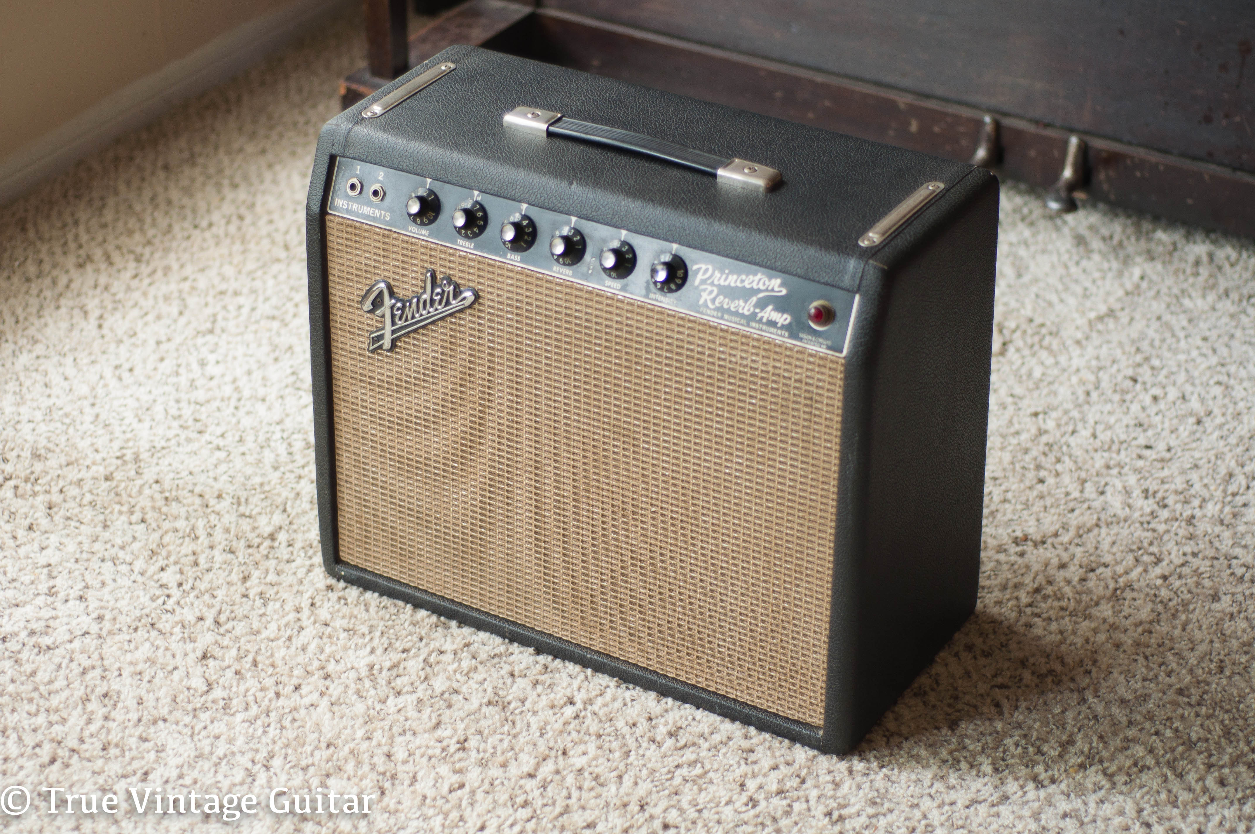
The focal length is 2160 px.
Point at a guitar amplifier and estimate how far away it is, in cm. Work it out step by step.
Pixel: (654, 383)
Endpoints: (313, 182), (975, 574)
Size in the image = √((975 - 313)² + (574 - 182)²) = 769 px
Real size ≈ 63.2 cm
Depth = focal length · real size / size in the image = 2160 · 63.2 / 769 = 177.5 cm
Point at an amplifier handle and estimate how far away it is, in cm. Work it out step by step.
Pixel: (645, 147)
Endpoints: (505, 114), (778, 182)
Size in the image = √((778 - 505)² + (182 - 114)²) = 281 px
Real size ≈ 22.7 cm
Depth = focal length · real size / size in the image = 2160 · 22.7 / 281 = 174.5 cm
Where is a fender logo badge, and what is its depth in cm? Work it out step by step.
Pixel: (413, 308)
Endpoints: (370, 332), (473, 289)
Size in the image = √((473 - 370)² + (332 - 289)²) = 112 px
Real size ≈ 9.3 cm
Depth = focal length · real size / size in the image = 2160 · 9.3 / 112 = 179.4 cm
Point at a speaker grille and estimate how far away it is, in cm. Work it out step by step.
Pixel: (594, 469)
Endpoints: (330, 326), (827, 593)
Size in the image = √((827 - 330)² + (593 - 326)²) = 564 px
Real size ≈ 47.0 cm
Depth = focal length · real size / size in the image = 2160 · 47.0 / 564 = 180.0 cm
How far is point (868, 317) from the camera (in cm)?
162.9
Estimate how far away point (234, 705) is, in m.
1.866
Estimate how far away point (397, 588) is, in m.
1.965
